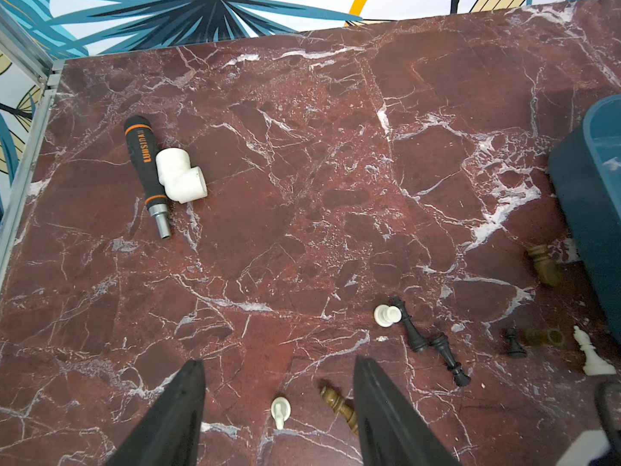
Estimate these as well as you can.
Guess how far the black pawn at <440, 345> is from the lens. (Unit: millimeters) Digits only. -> 264
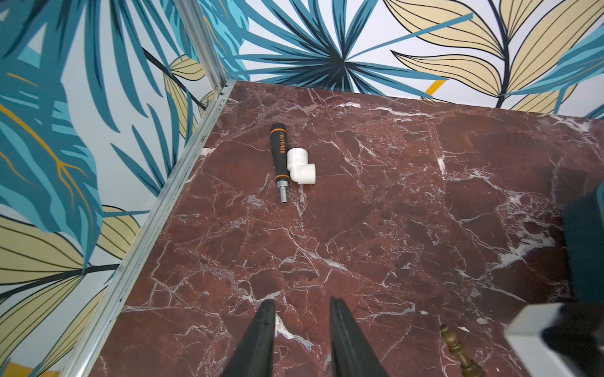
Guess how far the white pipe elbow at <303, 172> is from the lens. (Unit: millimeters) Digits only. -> 361
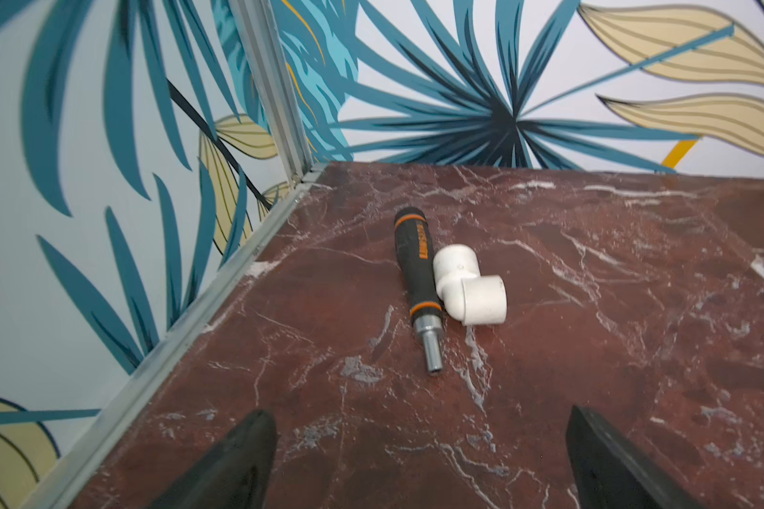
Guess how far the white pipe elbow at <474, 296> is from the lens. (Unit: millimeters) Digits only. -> 237
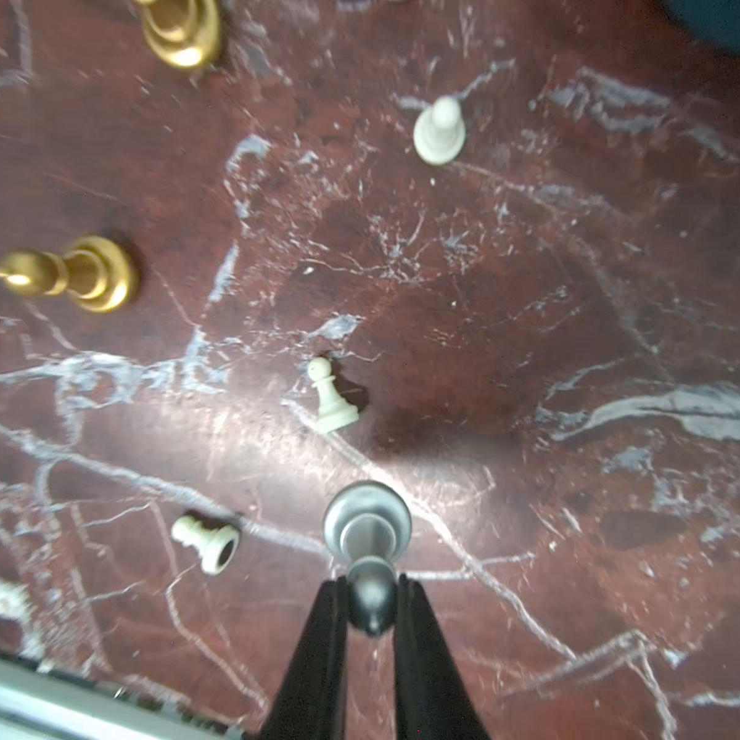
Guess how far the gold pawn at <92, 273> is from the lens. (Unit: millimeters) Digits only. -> 141
